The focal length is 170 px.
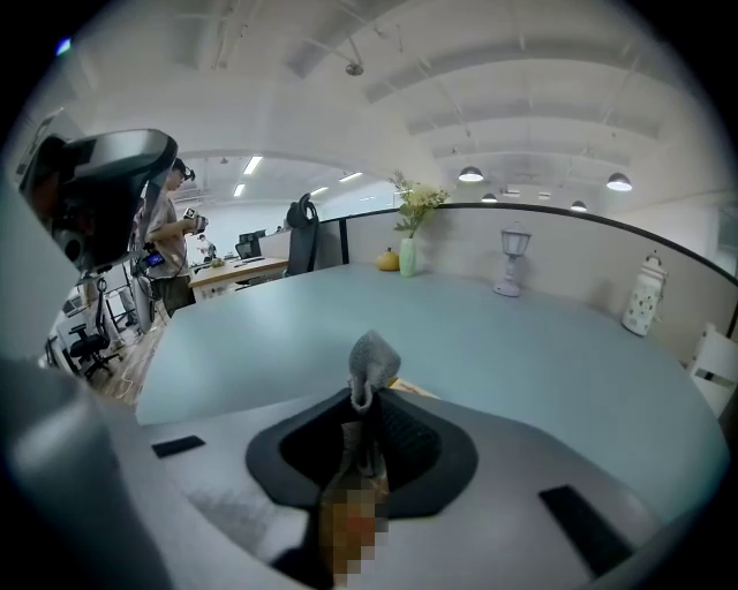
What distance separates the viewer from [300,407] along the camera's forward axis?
0.075m

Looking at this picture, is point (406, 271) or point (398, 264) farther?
point (398, 264)

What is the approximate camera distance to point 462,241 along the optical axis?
51.4cm

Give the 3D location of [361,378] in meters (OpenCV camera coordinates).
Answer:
(-0.005, 0.047, 0.098)

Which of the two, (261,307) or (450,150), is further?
(450,150)

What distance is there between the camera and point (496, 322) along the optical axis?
0.262 m

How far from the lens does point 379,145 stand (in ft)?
8.642

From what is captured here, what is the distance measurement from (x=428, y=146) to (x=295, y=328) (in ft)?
17.146

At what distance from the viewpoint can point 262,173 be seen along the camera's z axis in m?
3.216

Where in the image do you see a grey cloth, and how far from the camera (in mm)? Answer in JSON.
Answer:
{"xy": [371, 361], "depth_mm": 101}

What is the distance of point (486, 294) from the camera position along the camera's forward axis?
1.254 ft

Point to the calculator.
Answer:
(418,391)

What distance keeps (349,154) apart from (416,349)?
3.234 meters

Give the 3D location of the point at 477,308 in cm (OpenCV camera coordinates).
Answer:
(21.6, 1.9, 31.6)

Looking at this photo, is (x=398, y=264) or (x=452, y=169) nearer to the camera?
(x=398, y=264)

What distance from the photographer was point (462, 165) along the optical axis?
12.446 ft

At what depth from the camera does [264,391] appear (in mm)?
152

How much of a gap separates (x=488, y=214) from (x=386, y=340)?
1.638ft

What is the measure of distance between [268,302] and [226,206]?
5.426 m
